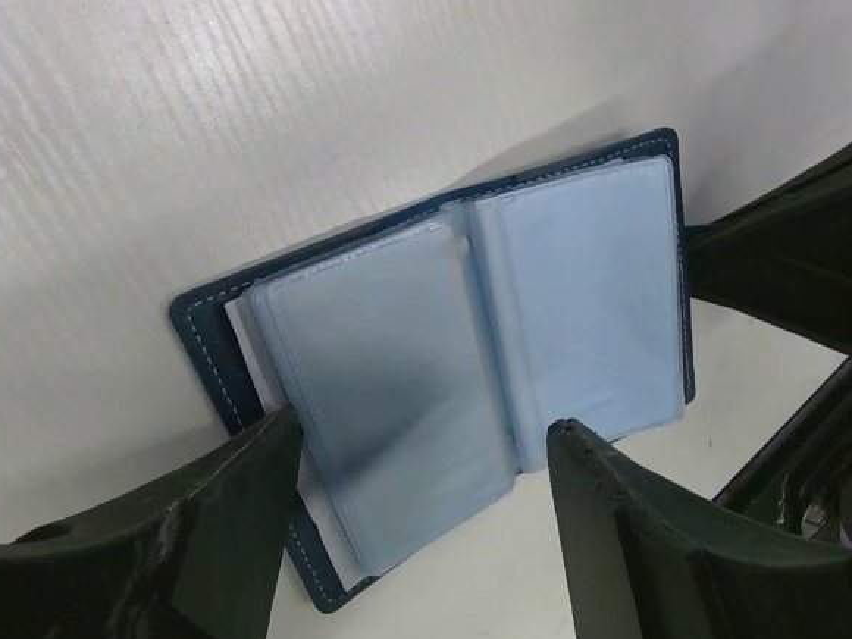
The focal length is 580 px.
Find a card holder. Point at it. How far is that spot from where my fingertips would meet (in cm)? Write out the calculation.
Where the fingertips would meet: at (433, 432), depth ≈ 14.9 cm
Card holder: at (464, 238), depth ≈ 16.2 cm
Ahead = object depth - fingertip depth = 16.2 - 14.9 = 1.3 cm
Right of the fingertips ≈ 0.8 cm
Down from the fingertips ≈ -5.3 cm
Total distance = √(ahead² + right² + down²) = √(1.3² + 0.8² + (-5.3)²) = 5.5 cm
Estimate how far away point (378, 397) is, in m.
0.157
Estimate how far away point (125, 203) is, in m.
0.122
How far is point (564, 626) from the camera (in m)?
0.252
